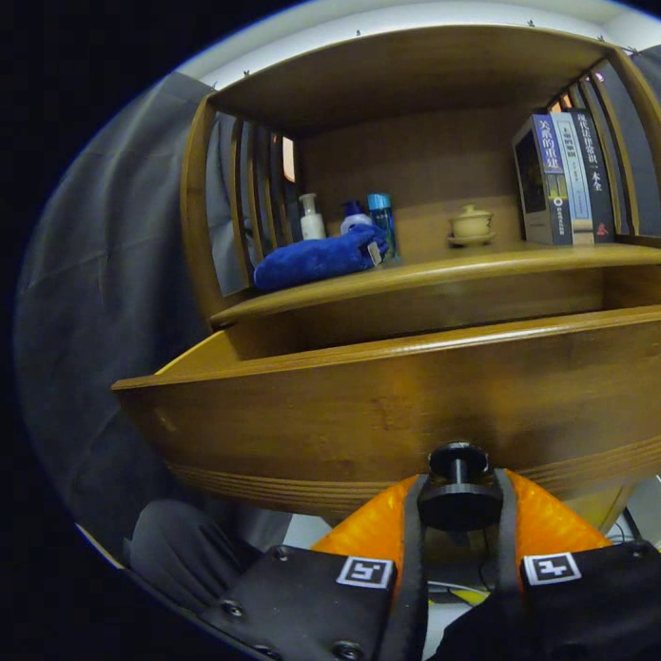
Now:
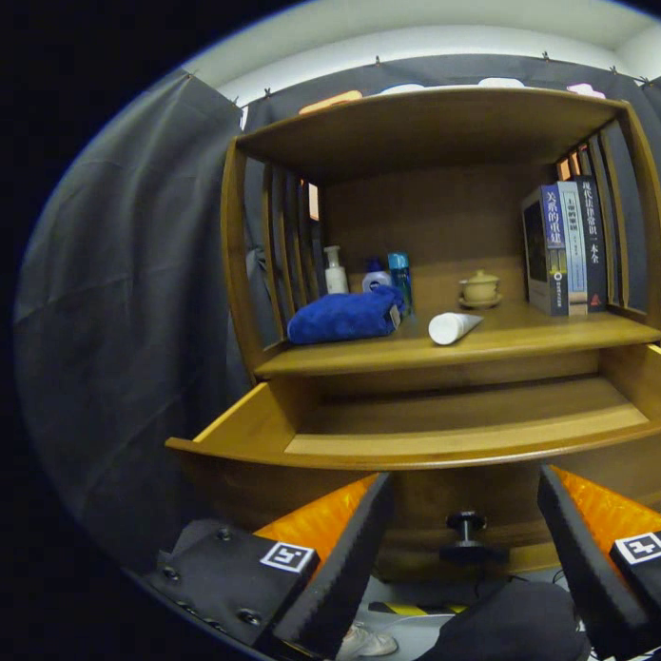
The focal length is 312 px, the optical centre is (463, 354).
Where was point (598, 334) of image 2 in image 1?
[610, 253]
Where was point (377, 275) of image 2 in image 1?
[356, 218]
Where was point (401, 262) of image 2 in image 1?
[382, 202]
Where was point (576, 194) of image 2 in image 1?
[572, 124]
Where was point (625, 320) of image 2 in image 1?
[638, 246]
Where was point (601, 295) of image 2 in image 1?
[608, 224]
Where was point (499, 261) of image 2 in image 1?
[491, 200]
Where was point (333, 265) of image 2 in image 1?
[309, 213]
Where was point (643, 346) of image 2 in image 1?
out of view
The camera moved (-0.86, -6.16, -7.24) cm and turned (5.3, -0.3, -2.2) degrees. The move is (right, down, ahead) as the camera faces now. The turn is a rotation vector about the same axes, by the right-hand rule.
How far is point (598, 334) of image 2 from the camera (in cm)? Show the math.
In image 1: (610, 253)
Lens distortion: too large to triangulate
Depth ≈ 37.6 cm
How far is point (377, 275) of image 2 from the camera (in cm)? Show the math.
In image 1: (356, 218)
Lens distortion: too large to triangulate
Depth ≈ 60.5 cm
